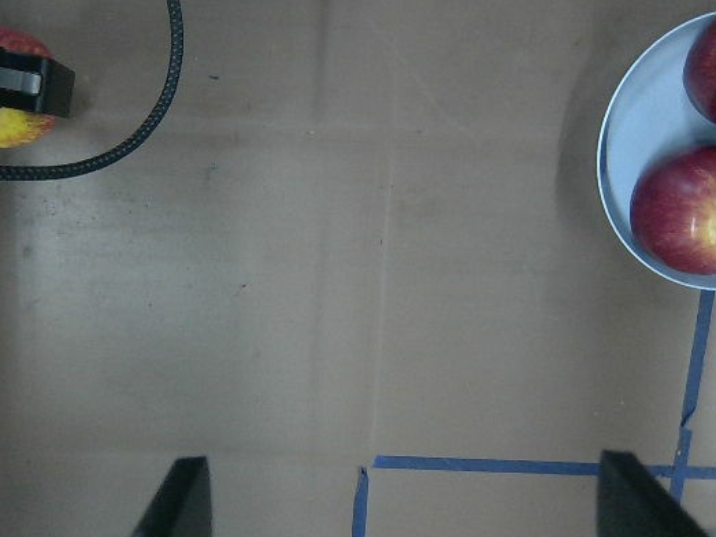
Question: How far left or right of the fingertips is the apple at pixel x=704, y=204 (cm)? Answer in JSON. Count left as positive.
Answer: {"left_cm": -19.1}

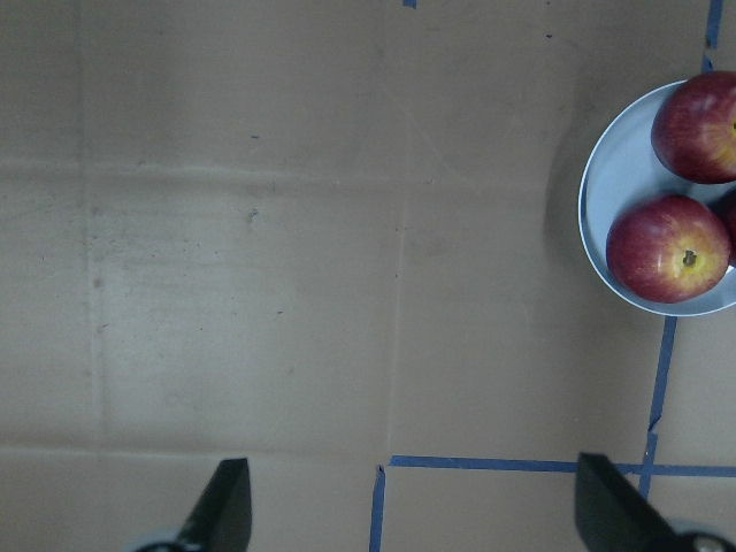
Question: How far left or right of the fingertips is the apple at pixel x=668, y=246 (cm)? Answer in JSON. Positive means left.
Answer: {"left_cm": -19.2}

